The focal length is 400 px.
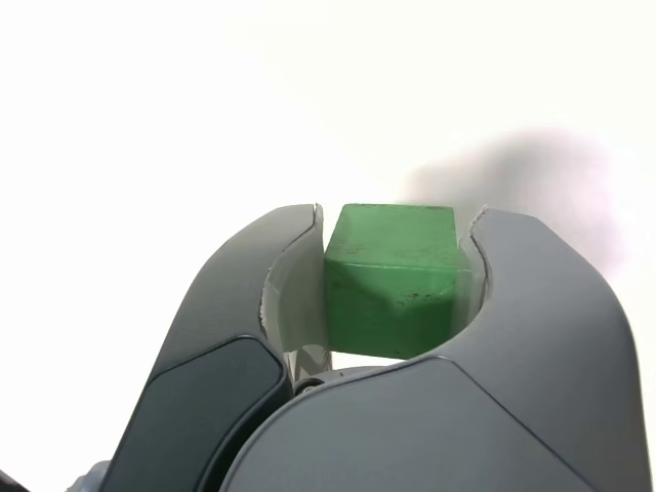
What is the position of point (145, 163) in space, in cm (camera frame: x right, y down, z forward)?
(-10.9, -5.1, 24.2)

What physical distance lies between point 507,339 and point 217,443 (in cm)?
4.7

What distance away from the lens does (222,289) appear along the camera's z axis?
85 mm

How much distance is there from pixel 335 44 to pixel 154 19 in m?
0.094

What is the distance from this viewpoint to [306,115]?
210 mm

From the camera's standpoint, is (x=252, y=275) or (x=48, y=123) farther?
(x=48, y=123)

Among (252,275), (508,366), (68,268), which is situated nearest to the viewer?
(508,366)

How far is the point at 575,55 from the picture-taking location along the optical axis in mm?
175

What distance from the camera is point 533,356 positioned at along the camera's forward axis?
2.39 inches

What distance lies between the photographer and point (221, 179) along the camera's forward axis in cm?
23.8

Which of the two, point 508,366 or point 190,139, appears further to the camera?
point 190,139

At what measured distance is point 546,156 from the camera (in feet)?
0.646

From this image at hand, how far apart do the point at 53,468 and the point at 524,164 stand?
1.888ft

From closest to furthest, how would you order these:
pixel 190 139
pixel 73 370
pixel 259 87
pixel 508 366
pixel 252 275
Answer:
pixel 508 366 < pixel 252 275 < pixel 259 87 < pixel 190 139 < pixel 73 370

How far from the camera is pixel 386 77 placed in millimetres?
194

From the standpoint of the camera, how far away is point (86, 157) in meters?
0.247

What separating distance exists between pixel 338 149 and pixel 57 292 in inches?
10.07

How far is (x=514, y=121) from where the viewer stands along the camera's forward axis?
0.631 feet

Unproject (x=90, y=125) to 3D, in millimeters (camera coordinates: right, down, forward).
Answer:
(-140, -72, 236)

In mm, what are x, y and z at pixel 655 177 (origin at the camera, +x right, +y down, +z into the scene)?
(161, -34, 193)

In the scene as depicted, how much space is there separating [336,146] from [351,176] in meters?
0.019

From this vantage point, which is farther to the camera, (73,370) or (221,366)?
(73,370)

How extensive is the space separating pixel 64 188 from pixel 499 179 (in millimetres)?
269
